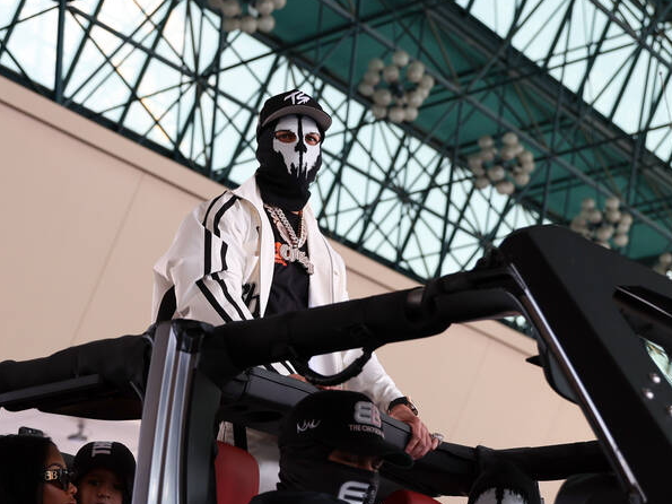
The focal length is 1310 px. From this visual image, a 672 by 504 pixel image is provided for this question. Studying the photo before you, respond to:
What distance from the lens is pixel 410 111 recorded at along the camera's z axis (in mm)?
15558

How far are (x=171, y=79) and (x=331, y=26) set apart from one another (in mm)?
2938

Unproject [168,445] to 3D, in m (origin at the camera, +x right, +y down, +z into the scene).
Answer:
(-0.31, 0.37, 2.46)

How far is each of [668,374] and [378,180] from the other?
76.6ft

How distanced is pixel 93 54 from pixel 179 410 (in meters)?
17.0

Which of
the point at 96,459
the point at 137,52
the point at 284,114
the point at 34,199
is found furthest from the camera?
the point at 137,52

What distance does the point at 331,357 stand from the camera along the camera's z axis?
3.76 meters

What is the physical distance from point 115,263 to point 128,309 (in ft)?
2.09

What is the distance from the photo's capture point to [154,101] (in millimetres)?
20020

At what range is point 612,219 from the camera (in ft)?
63.8

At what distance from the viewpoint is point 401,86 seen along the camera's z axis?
15401mm

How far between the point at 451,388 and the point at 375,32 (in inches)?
224

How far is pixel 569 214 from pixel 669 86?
13.9 ft

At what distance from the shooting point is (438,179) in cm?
2667

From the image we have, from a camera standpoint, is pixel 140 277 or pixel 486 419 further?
pixel 486 419

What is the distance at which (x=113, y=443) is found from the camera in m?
3.33

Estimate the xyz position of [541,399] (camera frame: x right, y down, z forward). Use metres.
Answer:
(3.25, 2.34, 21.38)

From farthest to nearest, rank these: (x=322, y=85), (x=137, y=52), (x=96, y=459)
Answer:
(x=322, y=85), (x=137, y=52), (x=96, y=459)

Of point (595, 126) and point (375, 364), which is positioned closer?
point (375, 364)

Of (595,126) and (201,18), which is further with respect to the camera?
(595,126)

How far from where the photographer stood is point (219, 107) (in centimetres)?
2185

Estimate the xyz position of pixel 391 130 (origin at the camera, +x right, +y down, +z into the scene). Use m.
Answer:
(1.06, -2.36, 25.68)

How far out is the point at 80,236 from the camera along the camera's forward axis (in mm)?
13876
